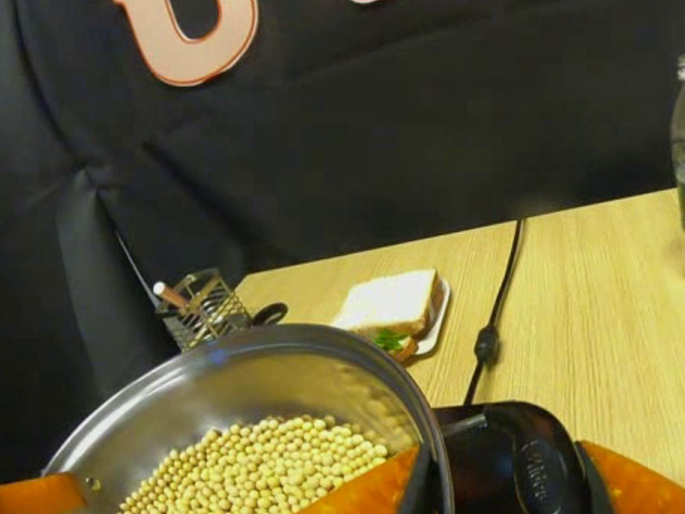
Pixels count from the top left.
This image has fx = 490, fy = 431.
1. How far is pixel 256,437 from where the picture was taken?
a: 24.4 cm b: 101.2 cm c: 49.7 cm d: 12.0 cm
a
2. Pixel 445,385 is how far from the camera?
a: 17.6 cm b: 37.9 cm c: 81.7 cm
b
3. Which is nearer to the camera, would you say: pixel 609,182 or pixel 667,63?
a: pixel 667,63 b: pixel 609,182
a
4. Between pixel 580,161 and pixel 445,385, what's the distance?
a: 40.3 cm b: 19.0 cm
a
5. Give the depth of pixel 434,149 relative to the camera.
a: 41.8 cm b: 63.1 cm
b
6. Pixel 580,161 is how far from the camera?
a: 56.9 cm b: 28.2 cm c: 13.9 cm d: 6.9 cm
a
